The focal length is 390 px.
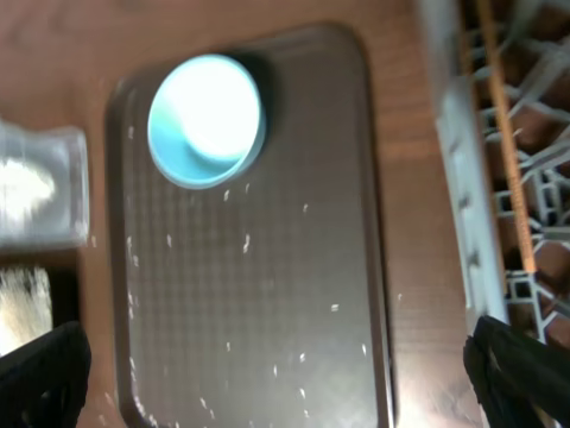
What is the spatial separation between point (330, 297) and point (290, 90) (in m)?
0.204

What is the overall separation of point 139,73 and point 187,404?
1.238 ft

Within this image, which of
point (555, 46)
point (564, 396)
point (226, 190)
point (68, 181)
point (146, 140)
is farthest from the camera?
point (68, 181)

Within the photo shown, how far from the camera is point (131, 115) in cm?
44.6

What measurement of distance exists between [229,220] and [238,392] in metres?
0.175

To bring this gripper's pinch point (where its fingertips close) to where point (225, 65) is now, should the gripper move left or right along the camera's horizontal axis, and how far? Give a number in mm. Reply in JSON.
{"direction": "left", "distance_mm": 53}

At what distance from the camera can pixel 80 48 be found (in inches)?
18.92

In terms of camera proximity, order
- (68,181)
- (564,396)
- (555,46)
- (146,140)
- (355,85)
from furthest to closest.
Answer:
(68,181) → (146,140) → (355,85) → (555,46) → (564,396)

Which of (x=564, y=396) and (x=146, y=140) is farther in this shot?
(x=146, y=140)

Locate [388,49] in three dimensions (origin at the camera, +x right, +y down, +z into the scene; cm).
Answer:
(9.5, -15.0, 35.3)

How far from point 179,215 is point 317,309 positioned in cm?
17.9

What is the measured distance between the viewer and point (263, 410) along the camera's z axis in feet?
1.243

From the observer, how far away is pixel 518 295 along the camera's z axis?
30.1 cm

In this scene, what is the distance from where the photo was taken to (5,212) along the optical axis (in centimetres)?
44.0

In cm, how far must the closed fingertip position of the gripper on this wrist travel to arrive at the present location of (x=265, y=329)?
29.7

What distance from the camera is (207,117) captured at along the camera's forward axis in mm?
406

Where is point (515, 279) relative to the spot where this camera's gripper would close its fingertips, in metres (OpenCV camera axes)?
(0.180, 0.016, 0.205)

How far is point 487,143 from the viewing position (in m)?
0.314

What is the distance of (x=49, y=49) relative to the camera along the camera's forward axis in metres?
0.499

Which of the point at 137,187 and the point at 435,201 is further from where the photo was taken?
the point at 137,187

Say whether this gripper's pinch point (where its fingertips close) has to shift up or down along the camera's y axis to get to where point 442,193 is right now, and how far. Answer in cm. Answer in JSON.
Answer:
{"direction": "up", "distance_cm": 5.2}

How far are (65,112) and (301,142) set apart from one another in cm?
32.3

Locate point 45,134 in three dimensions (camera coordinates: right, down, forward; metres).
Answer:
(-0.312, -0.103, 0.488)

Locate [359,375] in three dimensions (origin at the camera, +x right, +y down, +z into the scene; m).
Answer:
(0.067, 0.145, 0.349)

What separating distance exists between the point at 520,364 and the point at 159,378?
418mm

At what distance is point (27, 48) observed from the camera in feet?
1.682

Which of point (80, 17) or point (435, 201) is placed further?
point (80, 17)
